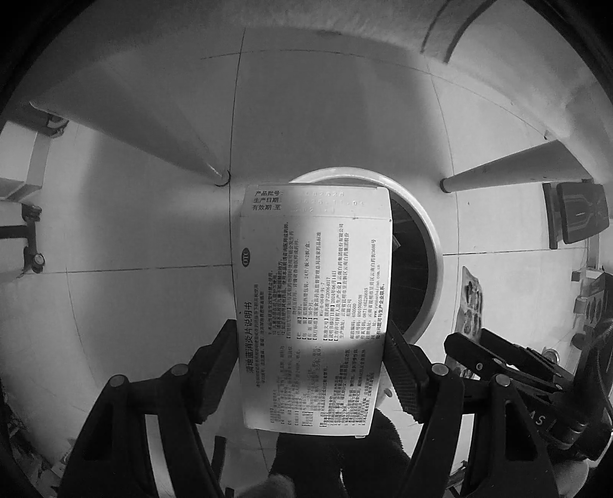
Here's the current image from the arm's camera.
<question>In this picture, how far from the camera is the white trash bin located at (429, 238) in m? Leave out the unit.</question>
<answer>0.255</answer>
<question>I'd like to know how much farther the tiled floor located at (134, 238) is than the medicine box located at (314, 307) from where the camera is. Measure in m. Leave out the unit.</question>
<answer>0.384</answer>
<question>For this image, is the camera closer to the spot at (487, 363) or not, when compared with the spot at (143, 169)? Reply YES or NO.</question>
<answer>YES</answer>
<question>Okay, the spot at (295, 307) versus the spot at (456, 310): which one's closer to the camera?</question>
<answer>spot at (295, 307)</answer>
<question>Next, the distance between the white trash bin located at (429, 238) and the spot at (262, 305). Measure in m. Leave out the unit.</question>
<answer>0.227</answer>
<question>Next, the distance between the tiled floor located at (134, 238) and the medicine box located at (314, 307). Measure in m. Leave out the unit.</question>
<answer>0.605</answer>
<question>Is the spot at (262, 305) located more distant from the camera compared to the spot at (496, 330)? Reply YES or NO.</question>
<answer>NO</answer>
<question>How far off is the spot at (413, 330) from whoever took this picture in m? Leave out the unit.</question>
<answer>0.270</answer>
